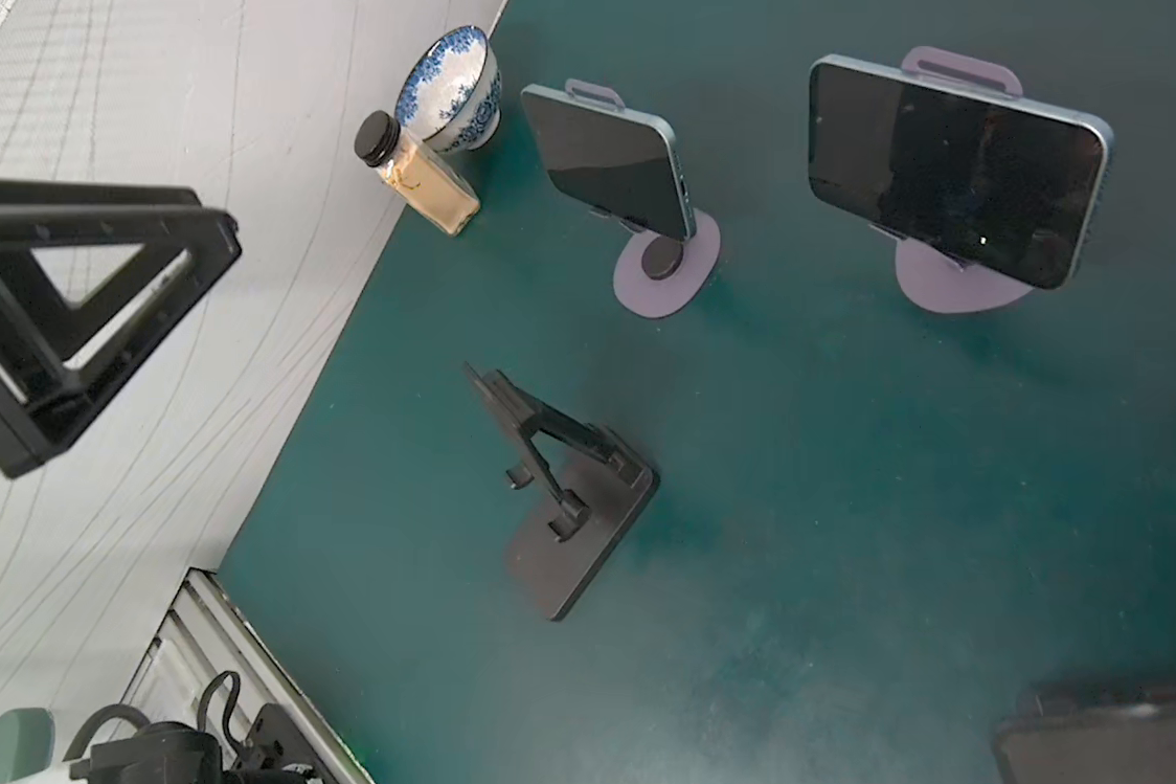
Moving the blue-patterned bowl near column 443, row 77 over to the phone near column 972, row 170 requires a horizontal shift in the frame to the right.
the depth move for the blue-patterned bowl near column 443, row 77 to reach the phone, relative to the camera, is closer
